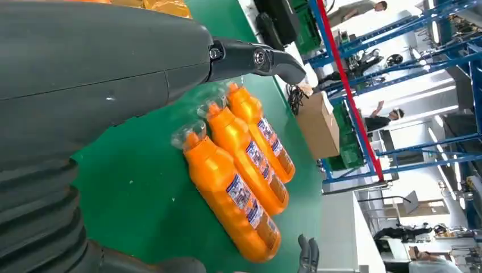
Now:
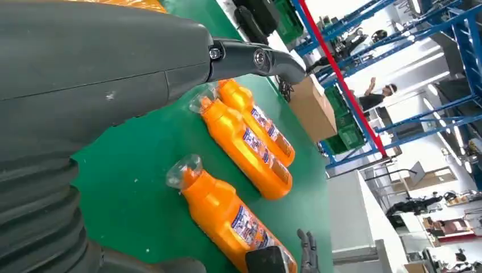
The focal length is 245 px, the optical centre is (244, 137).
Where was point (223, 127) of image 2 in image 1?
[228, 136]
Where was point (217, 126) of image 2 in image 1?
[223, 135]
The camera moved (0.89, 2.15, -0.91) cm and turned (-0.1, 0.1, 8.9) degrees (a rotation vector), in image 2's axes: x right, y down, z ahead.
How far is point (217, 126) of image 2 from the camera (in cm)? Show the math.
Match in image 1: (223, 135)
Lens distortion: small
With the camera's turn undone = (223, 135) rotated by (0.1, -0.1, -8.9) degrees = (222, 138)
Shift in y = 138 - 126 = 12 px
Pixels from centre = 138 - 137 = 1 px
Depth = (focal length * move down - pixels from centre * move ahead) / shift = (245 * 2.15 - 1 * (-0.91)) / 12 = (526.75 - (-0.91)) / 12 = 527.66 / 12 = 44.0 cm
